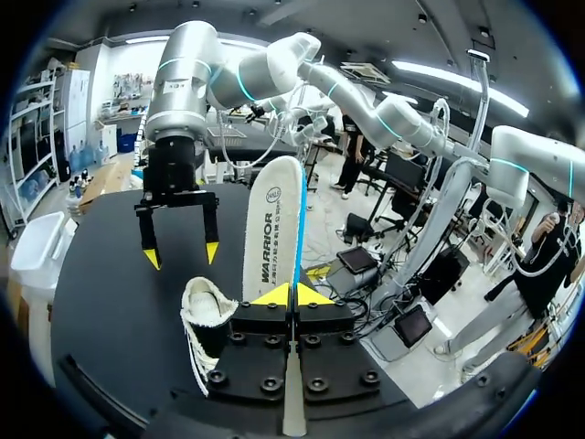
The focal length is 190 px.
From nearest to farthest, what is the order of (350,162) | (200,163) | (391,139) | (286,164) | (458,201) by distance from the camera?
(286,164) < (391,139) < (458,201) < (200,163) < (350,162)

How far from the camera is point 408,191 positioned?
1460 mm

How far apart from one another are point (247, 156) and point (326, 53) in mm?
4710

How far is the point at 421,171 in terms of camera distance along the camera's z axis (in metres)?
1.323

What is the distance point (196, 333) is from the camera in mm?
198

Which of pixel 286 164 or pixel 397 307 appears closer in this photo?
pixel 286 164

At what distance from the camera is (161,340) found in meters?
0.227

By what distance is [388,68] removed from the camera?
335.3cm

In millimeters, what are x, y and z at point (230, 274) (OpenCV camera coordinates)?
(-144, 136, 407)

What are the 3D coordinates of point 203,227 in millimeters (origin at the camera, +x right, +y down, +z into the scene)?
(-262, 35, 514)

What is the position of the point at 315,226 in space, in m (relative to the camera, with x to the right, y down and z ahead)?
(0.233, 0.123, 2.093)

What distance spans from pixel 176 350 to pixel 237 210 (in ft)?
1.546

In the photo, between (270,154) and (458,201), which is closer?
(458,201)

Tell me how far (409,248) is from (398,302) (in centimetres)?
131.6

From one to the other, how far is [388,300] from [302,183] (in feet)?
4.016

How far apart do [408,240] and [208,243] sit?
245.7 cm

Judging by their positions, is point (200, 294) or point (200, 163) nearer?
point (200, 294)

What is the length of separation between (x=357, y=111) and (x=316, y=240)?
4.870 feet

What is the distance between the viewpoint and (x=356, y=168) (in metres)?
2.824

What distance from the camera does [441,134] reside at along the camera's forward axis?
617 mm

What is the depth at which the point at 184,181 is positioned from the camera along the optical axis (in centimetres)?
22.8

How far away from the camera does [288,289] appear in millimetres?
109

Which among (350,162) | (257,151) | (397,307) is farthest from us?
(350,162)
